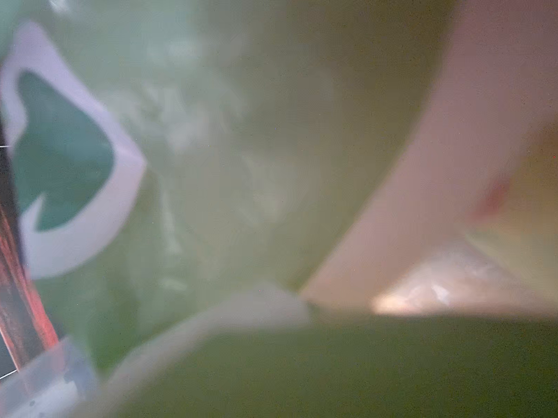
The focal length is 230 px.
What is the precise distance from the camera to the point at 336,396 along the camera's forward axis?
0.088 metres

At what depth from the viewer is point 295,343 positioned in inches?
3.87

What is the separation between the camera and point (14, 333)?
1.662ft

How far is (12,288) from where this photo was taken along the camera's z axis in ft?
1.627

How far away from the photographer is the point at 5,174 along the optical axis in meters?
0.468

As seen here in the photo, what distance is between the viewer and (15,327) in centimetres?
50.7

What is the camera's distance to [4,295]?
0.488 m

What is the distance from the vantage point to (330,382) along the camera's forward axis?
88 mm
